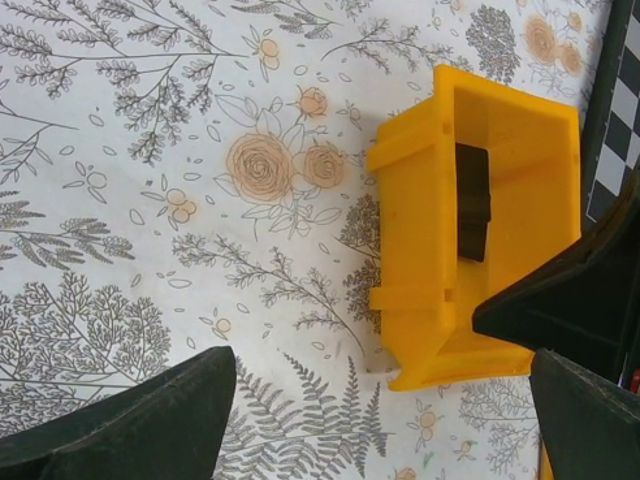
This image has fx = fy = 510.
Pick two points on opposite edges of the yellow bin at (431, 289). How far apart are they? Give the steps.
Real span ≈ 18.4 cm
Opposite edges: (471, 74), (477, 378)
Span in the image = √((477 - 471)² + (378 - 74)²) = 304 px
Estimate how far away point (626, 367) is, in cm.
22.8
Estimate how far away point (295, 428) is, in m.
0.300
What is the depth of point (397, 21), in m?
0.350
